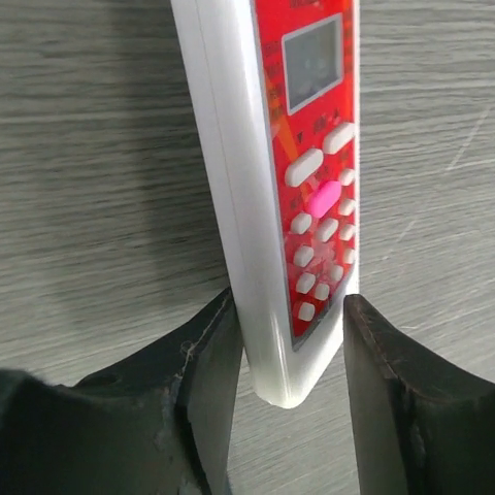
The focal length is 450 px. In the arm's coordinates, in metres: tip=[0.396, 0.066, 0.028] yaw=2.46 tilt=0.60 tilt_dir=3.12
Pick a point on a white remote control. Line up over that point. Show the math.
White remote control: at (270, 51)
Spot straight below the gripper: (292, 299)
Offset right in the picture ≈ -0.015 m
Offset up in the picture ≈ 0.079 m
Picture right, in the arm's axes = (cos(yaw), sin(yaw)) = (cos(2.46), sin(2.46)) = (-0.777, 0.630)
Picture up, in the arm's axes = (-sin(yaw), cos(yaw)) = (-0.630, -0.777)
Move = offset right × picture right + offset up × picture up = -0.015 × (-0.777, 0.630) + 0.079 × (-0.630, -0.777) = (-0.038, -0.071) m
Goal = tip + move = (0.396, 0.066) + (-0.038, -0.071) = (0.358, -0.005) m
Distance to move = √((-0.038)² + (-0.071)²) = 0.081 m
Lined up already (within 0.02 m)? 0.081 ≥ 0.02, so no
